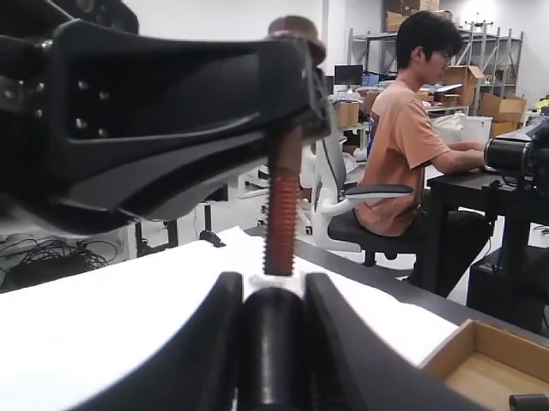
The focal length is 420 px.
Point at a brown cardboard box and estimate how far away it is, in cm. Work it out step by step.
Position in the image: (346, 109)
Edge pixels: (347, 102), (347, 127)
Size in the image = 127 − 102 = 25 px
Actual size ≈ 21.2 cm
Distance = focal length × actual size ÷ size in the image = 420 × 21.2 ÷ 25 = 356.2 cm
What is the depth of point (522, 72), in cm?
580.7
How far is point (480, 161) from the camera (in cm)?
152.9
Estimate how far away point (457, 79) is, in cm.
597.2
